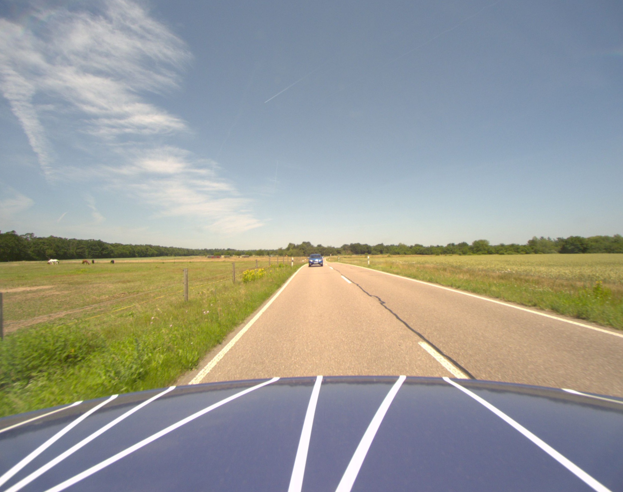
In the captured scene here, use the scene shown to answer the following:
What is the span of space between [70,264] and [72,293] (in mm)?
62635

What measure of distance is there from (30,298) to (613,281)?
98.2 feet

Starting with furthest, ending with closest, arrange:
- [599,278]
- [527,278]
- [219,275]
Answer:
[219,275], [527,278], [599,278]

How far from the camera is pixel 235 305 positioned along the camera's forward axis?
6.95 meters

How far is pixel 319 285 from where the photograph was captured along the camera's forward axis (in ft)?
40.3

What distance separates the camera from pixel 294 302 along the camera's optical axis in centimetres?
833

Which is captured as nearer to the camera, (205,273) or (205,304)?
(205,304)

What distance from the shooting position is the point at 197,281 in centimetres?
1853

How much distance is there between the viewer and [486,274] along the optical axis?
15.8 metres

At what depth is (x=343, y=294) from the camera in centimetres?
926

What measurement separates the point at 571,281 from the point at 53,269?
72364 mm

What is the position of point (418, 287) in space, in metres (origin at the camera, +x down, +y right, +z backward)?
(1.79, 4.61, -10.24)

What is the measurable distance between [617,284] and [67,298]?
26798mm

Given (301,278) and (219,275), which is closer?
(301,278)

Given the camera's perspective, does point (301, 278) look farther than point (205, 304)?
Yes

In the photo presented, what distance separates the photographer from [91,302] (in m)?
12.4

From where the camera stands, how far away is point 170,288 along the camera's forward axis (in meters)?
16.0

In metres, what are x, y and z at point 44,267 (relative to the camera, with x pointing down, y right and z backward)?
(4.72, -58.08, -55.85)

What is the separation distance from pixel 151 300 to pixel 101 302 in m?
2.34

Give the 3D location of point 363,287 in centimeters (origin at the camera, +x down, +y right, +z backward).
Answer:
(190, 240, -1104)

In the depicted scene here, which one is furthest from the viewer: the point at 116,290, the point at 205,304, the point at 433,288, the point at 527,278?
the point at 116,290

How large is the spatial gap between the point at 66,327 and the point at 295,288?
7.92m

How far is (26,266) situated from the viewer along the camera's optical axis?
189 feet
